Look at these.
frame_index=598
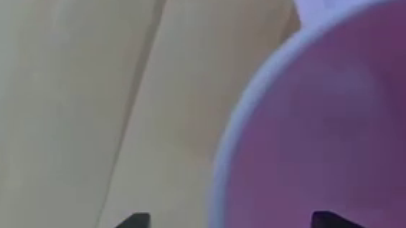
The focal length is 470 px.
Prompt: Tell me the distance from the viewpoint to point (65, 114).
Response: approx. 18.1 cm

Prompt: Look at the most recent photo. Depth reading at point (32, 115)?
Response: approx. 18.2 cm

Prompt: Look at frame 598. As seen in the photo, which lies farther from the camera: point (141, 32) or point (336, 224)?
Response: point (141, 32)

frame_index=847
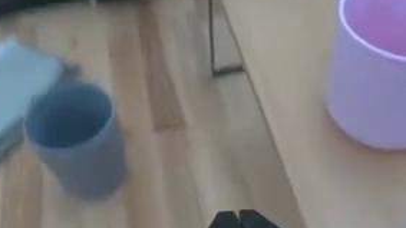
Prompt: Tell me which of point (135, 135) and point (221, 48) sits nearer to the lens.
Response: point (135, 135)

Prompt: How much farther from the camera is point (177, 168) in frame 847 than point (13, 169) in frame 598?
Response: 32.1 cm

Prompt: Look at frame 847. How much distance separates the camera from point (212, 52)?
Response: approx. 62.6 cm

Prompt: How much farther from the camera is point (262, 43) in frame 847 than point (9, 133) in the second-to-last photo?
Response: 22.0 cm

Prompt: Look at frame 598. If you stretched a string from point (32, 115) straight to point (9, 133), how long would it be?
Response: approx. 1.3 cm

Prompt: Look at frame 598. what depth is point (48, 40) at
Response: approx. 17.8 cm

